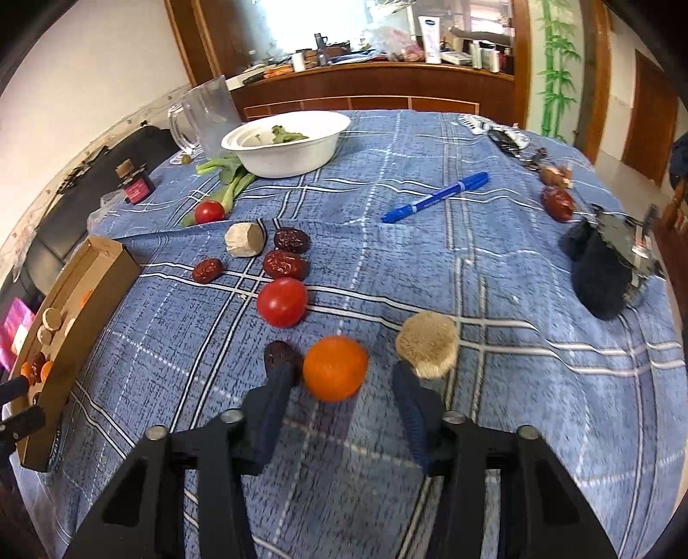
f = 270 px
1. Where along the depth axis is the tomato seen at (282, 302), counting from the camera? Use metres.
0.148 metres
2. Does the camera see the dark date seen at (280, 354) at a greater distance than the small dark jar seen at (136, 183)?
No
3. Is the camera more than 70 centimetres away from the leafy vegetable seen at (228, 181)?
No
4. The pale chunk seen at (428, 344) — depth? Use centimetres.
11.8 centimetres
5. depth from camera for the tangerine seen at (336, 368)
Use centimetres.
11.4 centimetres
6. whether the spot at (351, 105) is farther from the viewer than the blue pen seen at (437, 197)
Yes
